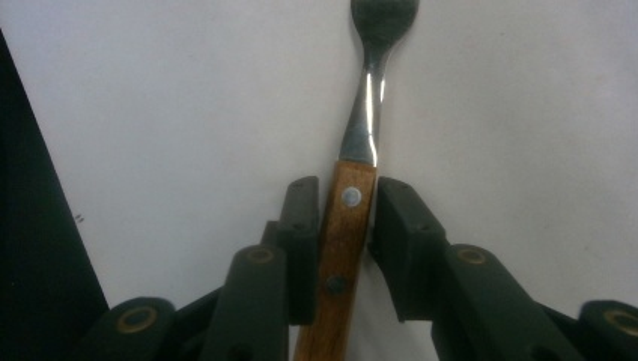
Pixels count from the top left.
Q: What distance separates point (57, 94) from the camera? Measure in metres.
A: 0.117 metres
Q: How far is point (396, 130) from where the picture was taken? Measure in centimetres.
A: 11.4 centimetres
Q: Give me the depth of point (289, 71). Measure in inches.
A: 4.6 inches
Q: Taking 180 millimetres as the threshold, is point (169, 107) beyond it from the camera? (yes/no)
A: No
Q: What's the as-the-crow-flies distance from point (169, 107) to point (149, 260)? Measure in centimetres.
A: 5.4 centimetres
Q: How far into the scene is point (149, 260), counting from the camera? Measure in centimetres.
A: 11.2 centimetres
